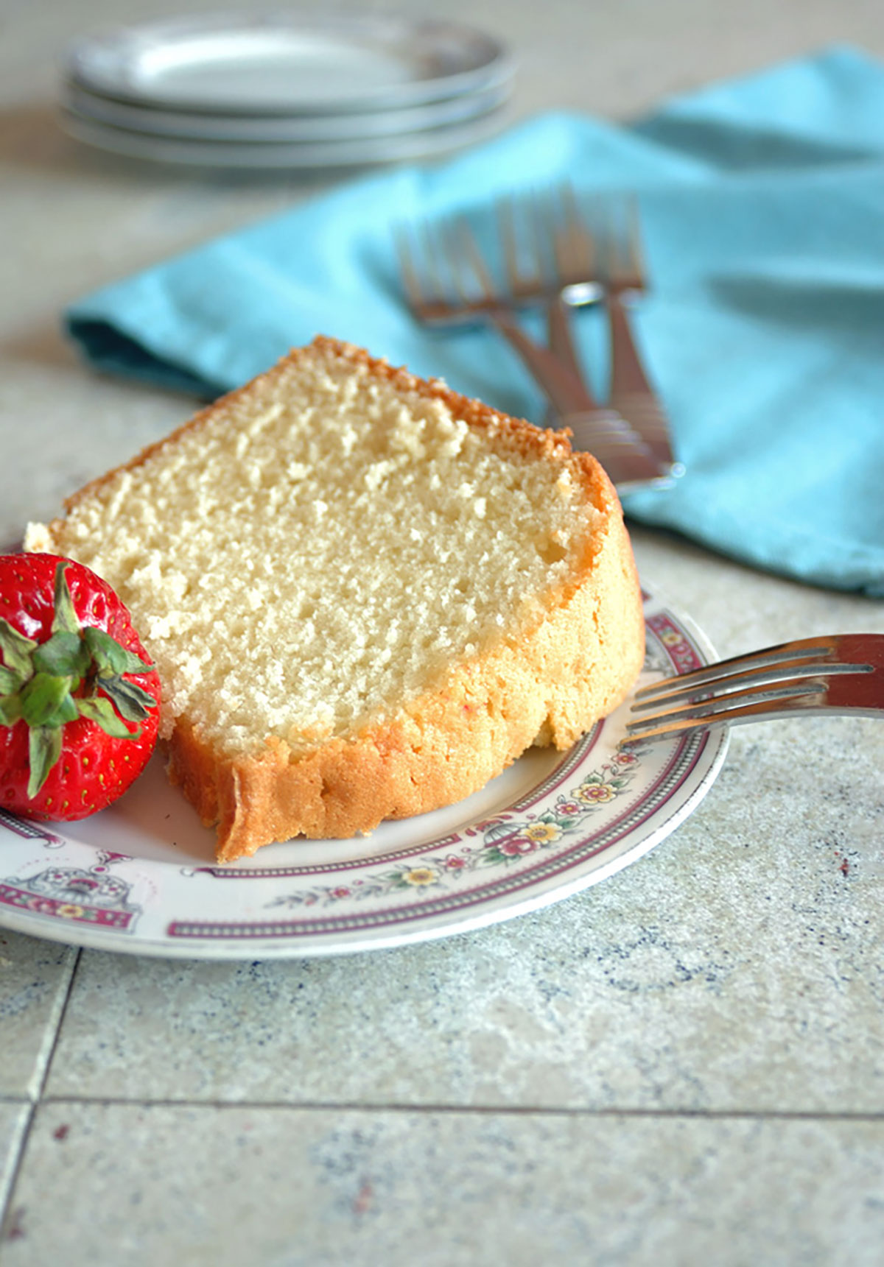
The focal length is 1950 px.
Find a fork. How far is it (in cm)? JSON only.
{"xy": [592, 283], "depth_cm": 63.9}
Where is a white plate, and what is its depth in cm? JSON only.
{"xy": [282, 151], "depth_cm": 67.9}
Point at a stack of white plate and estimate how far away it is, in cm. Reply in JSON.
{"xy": [286, 90], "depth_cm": 74.2}
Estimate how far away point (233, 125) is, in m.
0.672
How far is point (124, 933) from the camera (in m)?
0.399
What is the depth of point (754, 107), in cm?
74.9
